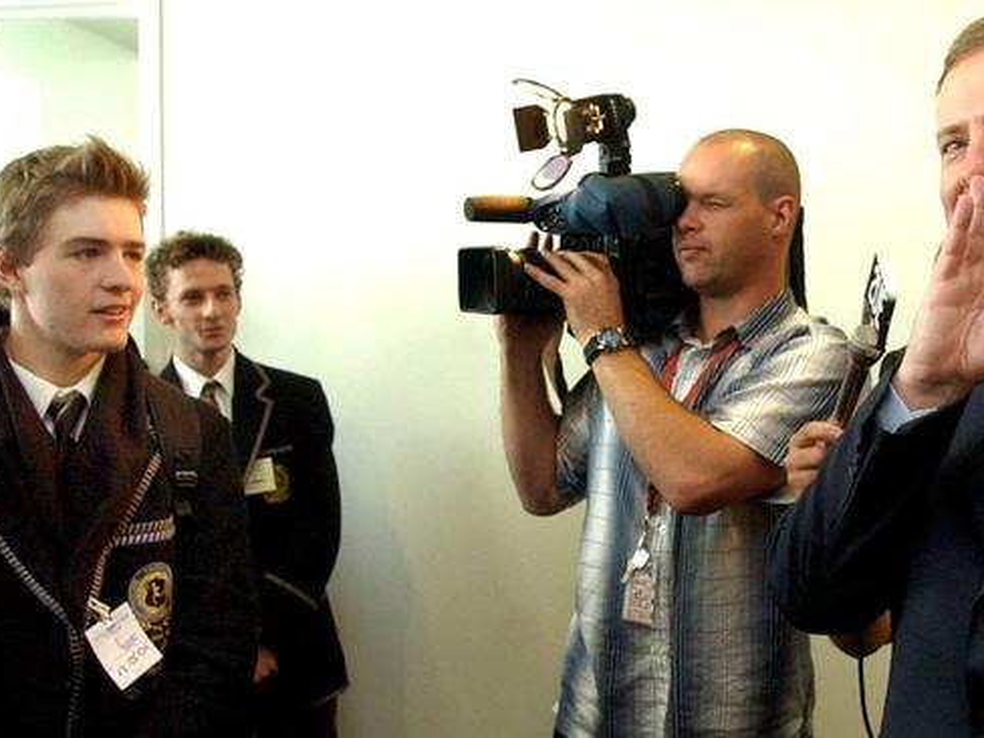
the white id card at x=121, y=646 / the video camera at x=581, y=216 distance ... 0.8 meters
